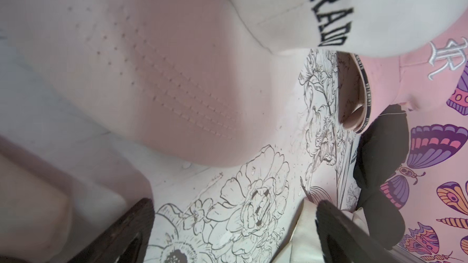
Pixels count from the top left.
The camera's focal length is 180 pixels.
Q: What is the Euclidean distance from the gripper fingertips to the pink cap at (446, 60)? A rough figure will do. Tell me briefly.
A: Close to 290 mm.
